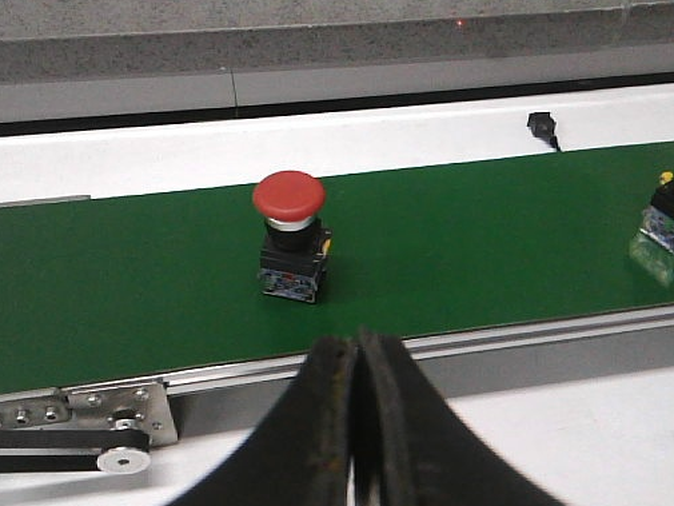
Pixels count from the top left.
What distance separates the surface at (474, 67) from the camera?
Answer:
635mm
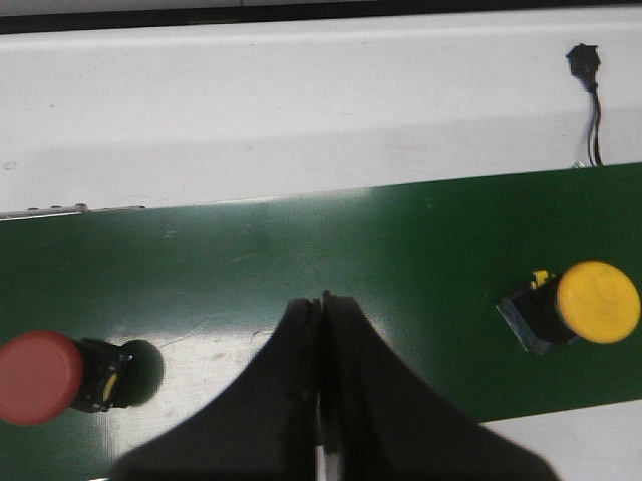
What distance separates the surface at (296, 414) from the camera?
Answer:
70mm
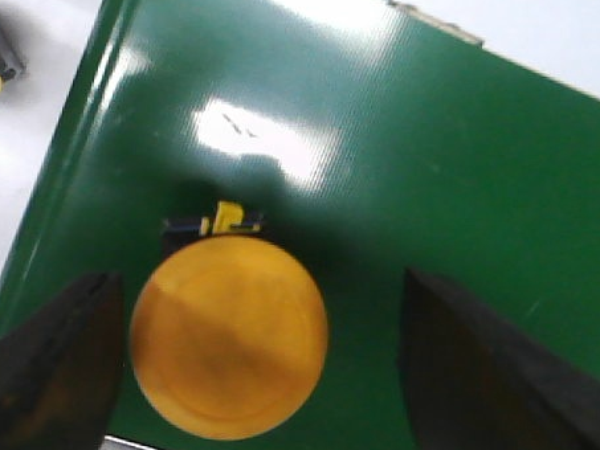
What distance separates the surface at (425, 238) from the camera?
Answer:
211mm
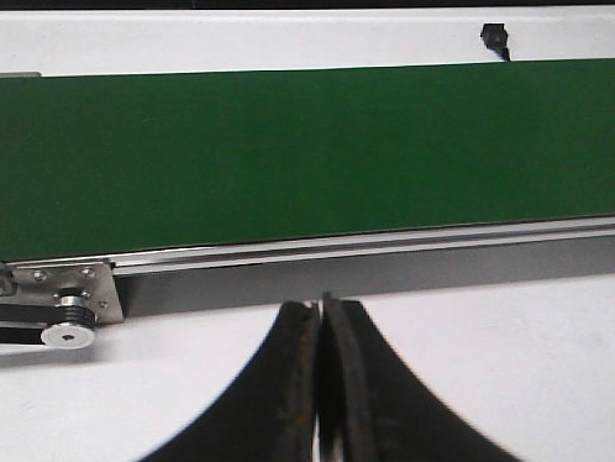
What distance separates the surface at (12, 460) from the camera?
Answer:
336mm
